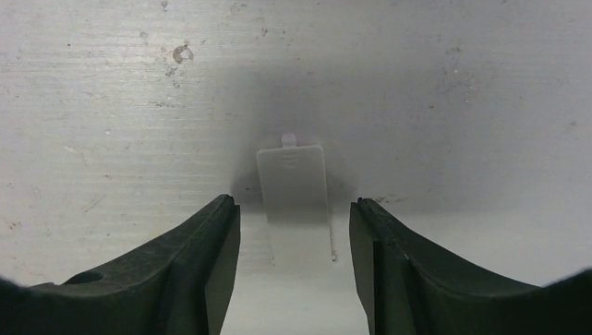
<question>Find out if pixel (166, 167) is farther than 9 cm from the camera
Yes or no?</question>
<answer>Yes.</answer>
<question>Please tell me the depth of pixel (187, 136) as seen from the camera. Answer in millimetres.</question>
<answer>Roughly 141 mm.</answer>
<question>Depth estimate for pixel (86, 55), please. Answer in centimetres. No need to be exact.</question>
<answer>I'd say 13 cm.</answer>
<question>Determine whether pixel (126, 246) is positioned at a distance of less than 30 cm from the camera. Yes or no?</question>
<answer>Yes.</answer>
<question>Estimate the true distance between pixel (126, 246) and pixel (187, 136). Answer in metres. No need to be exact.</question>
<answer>approx 0.06 m</answer>
